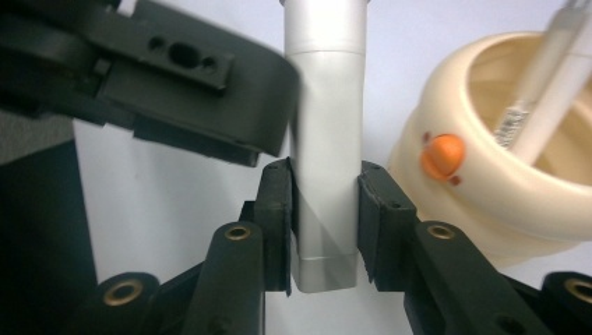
**How far is the surface at (27, 138) from where the picture was taken?
A. 1595 mm
B. 1070 mm**
B. 1070 mm

**Guess how far the surface at (373, 24) is from the lens.
A. 1093 mm
B. 291 mm
C. 2115 mm
D. 564 mm**
B. 291 mm

**Of the surface at (342, 143) and the surface at (37, 180), which one is farther from the camera?
A. the surface at (342, 143)
B. the surface at (37, 180)**
B. the surface at (37, 180)

**Identify whichever of the surface at (404, 35) and the surface at (535, 260) lies farther from the camera.
A. the surface at (535, 260)
B. the surface at (404, 35)**
B. the surface at (404, 35)

